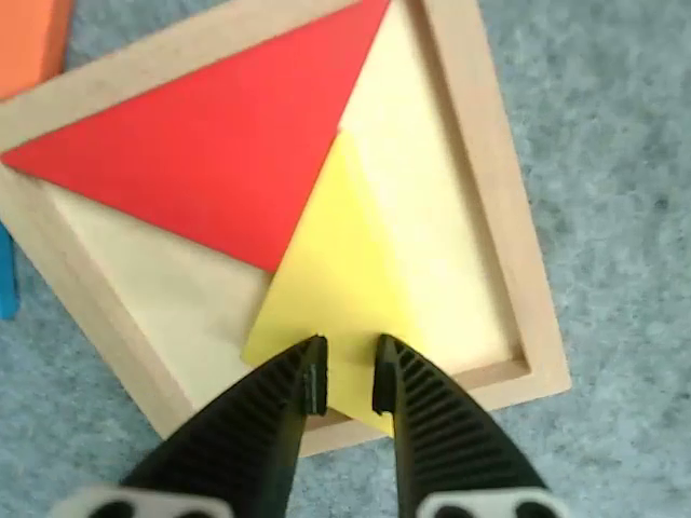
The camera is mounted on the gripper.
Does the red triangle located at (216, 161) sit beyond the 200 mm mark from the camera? no
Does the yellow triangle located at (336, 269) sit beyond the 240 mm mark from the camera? no
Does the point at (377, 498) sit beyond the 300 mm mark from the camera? no
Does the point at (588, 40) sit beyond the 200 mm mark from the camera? no
